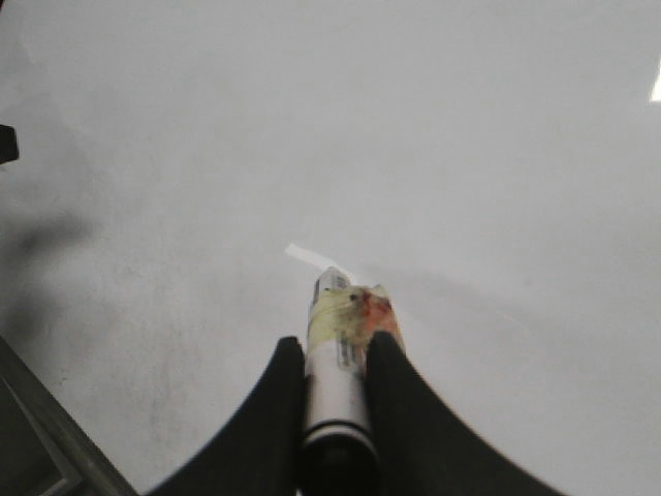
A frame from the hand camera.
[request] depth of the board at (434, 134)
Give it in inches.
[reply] 10 in
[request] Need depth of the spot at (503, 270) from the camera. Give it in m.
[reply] 0.23 m
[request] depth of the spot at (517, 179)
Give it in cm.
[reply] 24 cm
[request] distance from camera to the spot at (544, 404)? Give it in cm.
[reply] 21 cm
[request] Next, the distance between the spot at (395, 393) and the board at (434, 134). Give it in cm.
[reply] 20 cm
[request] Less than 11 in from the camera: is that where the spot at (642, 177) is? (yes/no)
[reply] Yes
